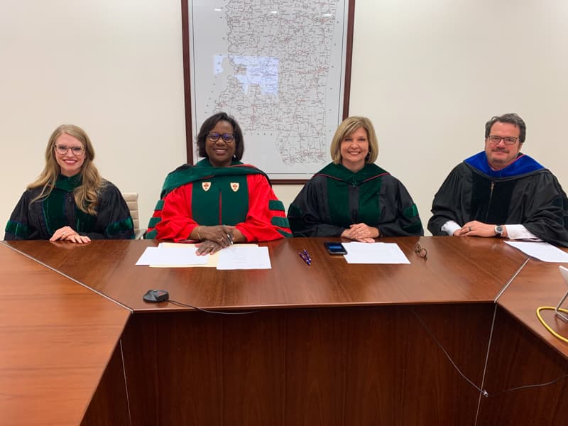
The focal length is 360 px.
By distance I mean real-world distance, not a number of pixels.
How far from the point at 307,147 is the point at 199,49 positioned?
3.91 feet

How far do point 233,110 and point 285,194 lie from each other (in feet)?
2.83

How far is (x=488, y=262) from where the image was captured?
1.68m

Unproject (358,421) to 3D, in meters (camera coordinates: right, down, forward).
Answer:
(0.32, 0.91, 1.58)

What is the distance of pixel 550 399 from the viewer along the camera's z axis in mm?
1344

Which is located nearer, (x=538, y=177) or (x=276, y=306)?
(x=276, y=306)

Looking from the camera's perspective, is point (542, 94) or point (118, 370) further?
point (542, 94)

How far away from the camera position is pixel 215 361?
4.83ft

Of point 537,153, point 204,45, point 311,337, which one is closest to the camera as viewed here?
point 311,337

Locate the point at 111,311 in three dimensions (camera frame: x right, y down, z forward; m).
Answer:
(-0.56, 0.32, 1.18)

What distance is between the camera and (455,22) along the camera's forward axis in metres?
3.10

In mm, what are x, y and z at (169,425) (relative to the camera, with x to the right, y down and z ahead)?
(-481, 892, 1525)

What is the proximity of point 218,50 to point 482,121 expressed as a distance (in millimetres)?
2434

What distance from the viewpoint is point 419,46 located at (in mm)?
3117

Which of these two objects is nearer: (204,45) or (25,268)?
(25,268)

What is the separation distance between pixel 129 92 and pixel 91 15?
616 millimetres

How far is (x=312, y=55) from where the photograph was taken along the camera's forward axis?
10.0ft

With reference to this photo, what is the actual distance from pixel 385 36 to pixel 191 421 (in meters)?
3.08

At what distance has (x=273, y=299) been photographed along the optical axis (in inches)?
50.4

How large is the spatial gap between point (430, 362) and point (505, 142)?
1433 millimetres

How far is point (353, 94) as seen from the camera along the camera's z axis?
316 centimetres

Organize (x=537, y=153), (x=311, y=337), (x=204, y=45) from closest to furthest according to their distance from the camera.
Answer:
(x=311, y=337) < (x=204, y=45) < (x=537, y=153)

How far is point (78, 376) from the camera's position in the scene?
0.87 metres
